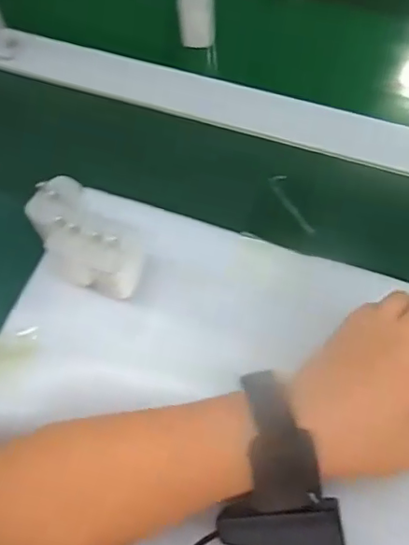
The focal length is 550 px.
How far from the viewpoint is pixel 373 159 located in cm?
67.8

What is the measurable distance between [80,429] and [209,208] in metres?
0.415

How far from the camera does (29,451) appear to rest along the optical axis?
312mm

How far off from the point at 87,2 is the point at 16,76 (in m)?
0.130

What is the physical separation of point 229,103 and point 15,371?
0.434 m

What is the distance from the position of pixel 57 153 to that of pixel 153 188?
0.430ft

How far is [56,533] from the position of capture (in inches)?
12.11

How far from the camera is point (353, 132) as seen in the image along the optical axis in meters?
0.678

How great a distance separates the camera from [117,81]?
2.044 feet

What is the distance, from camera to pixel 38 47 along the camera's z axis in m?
0.569

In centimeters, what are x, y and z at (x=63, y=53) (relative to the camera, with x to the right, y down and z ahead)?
(-15.4, -24.3, 58.6)

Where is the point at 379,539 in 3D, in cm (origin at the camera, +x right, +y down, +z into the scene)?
(10.2, 15.3, 33.0)

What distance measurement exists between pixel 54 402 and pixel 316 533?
0.666 ft

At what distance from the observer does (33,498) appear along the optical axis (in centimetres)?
30.6

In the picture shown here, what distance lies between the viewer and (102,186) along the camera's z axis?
62.3 centimetres

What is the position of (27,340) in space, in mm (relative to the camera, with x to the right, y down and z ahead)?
(-126, 46, 395)

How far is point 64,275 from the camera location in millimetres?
409
